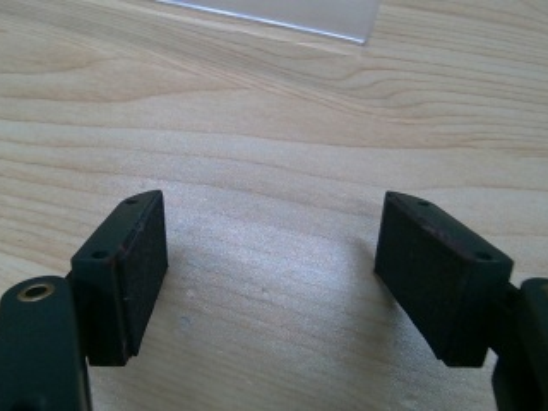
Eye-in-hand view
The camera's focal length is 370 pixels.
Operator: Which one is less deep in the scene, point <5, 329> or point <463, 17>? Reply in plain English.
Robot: point <5, 329>
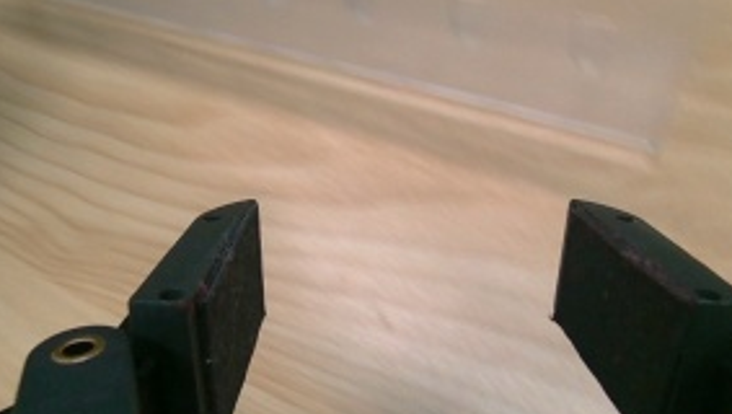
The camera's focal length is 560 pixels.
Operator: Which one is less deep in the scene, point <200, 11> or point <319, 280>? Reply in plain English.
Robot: point <319, 280>
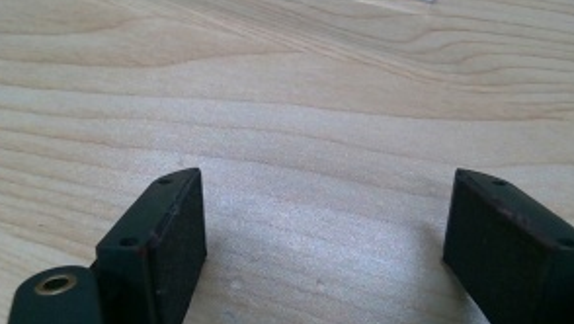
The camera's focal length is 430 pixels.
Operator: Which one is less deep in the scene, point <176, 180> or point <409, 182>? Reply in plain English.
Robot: point <176, 180>
